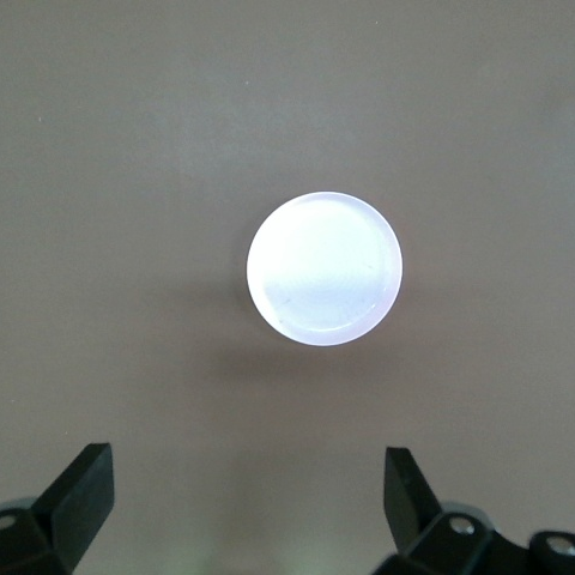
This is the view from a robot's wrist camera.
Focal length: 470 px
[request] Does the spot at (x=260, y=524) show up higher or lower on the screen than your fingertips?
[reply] Lower.
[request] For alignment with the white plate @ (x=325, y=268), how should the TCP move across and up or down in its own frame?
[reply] Right 66 millimeters / up 38 millimeters.
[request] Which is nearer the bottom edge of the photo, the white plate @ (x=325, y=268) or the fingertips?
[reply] The fingertips.
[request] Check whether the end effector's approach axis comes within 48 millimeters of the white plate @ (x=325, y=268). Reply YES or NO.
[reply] NO.
